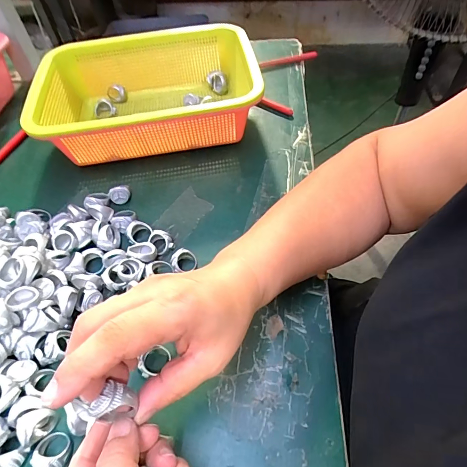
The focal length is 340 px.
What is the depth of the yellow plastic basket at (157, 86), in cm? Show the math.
Edges: (21, 115), (263, 78)
Actual size ≈ 31.6 cm
Size in pixels = sqrt((263 - 21)^2 + (115 - 78)^2) = 245 px
Distance from the camera = focal length * actual size / size in pixels = 340 * 31.6 / 245 = 43.9 cm
